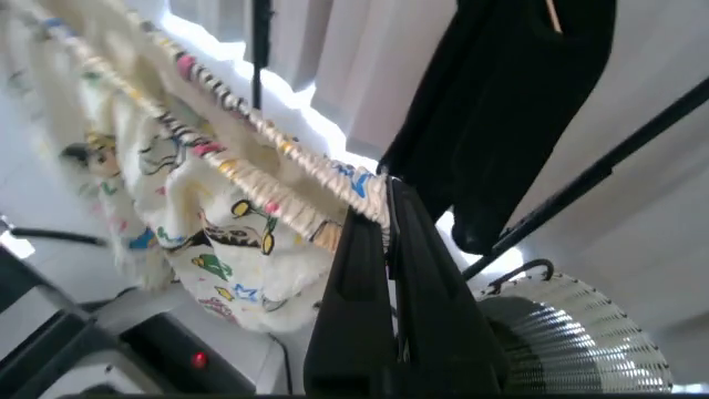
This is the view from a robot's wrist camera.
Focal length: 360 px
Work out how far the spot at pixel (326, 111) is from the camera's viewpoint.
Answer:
Estimated at 139.2 centimetres.
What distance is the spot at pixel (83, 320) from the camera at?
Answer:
I'd say 47.9 centimetres.
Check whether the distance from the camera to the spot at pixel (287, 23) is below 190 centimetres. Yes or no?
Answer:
Yes
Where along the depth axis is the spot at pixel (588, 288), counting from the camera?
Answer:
I'd estimate 73.0 centimetres.
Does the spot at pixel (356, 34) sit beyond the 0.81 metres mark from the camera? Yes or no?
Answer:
Yes
